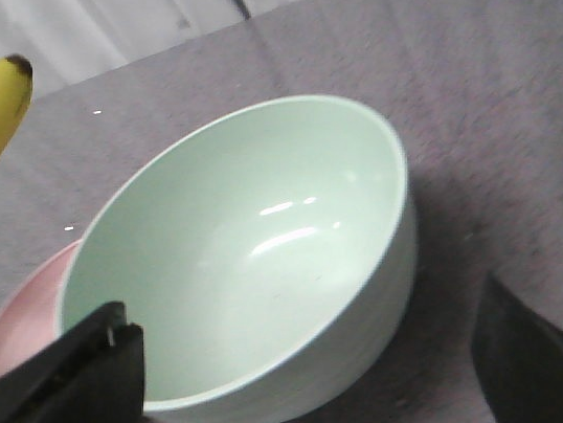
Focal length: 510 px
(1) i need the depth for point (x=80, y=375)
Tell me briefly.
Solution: Its depth is about 3.6 in.
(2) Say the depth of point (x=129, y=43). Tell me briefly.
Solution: Looks like 32.2 in.
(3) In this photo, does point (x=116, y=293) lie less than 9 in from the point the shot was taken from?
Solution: nope
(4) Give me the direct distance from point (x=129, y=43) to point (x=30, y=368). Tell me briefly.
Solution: 32.0 in
